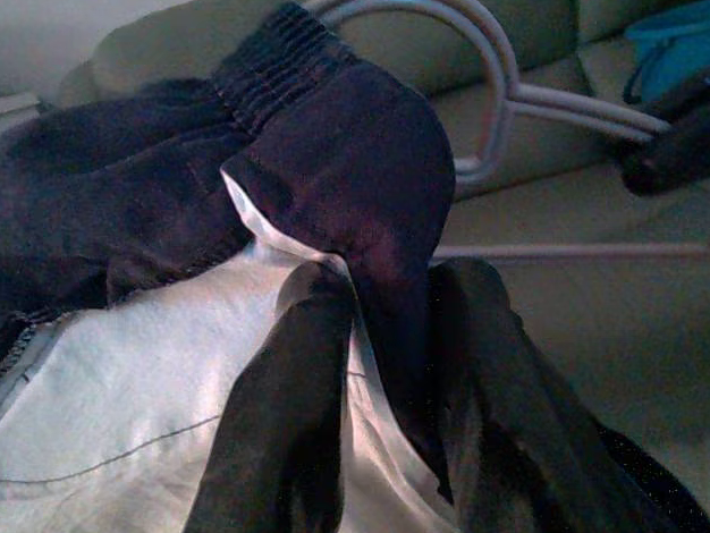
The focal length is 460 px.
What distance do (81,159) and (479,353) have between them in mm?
105

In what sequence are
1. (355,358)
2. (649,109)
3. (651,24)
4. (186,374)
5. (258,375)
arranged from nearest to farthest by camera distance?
(258,375), (355,358), (186,374), (649,109), (651,24)

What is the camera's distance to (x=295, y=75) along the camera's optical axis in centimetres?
10.4

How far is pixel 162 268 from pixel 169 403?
35mm

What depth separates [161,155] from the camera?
106mm

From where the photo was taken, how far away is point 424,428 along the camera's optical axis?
0.080m

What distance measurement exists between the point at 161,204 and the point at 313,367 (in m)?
0.064

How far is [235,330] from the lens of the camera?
0.115m

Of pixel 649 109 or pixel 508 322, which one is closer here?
pixel 508 322

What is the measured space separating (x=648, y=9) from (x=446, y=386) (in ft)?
3.669

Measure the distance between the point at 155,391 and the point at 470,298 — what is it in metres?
0.086

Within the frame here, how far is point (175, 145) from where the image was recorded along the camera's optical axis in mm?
107

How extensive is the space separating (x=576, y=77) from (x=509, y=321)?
3.345ft

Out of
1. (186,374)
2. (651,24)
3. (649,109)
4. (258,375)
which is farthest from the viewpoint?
(651,24)

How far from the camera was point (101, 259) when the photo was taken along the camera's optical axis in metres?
0.112

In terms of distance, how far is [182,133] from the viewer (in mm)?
111

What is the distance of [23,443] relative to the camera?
0.122m

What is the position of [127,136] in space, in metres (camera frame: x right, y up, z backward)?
(-0.056, 0.032, -0.113)

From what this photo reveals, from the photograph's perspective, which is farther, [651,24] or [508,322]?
[651,24]

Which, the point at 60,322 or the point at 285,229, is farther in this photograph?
the point at 60,322

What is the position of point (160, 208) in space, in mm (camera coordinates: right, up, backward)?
(-45, 14, -106)

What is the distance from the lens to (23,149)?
0.113 m

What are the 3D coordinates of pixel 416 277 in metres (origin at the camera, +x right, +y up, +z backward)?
(0.011, -0.002, -0.084)
